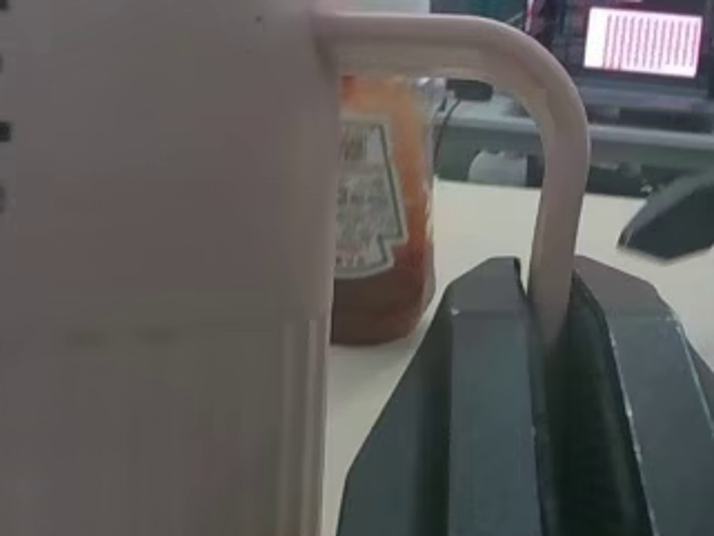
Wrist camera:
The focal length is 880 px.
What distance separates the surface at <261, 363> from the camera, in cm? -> In this image, the depth of the surface at <261, 363> is roughly 8.7 cm.
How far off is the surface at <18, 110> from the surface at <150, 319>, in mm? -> The 3D distance between the surface at <150, 319> and the surface at <18, 110> comes to 20 mm.
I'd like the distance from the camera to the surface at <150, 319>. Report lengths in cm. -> Looking through the camera, the surface at <150, 319> is about 7.8 cm away.
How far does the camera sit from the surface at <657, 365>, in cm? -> The range from the camera to the surface at <657, 365> is 7.0 cm.
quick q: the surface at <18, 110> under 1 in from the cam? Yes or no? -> No
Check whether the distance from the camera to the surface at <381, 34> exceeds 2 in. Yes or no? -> Yes
